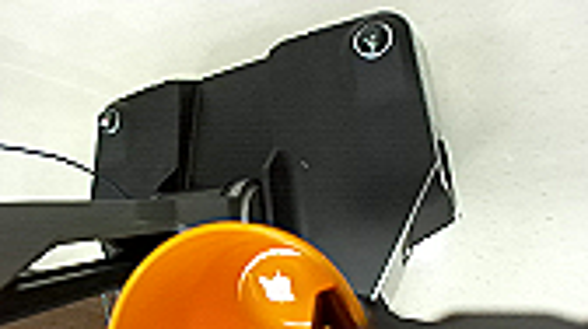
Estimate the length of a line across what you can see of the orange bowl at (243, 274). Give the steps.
True span ≈ 8.8 cm
Edge pixels: (131, 274), (341, 274)
Span in pixels = 341 − 131 = 210 px
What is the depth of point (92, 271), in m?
0.291
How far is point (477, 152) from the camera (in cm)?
63.8
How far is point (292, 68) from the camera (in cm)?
50.1
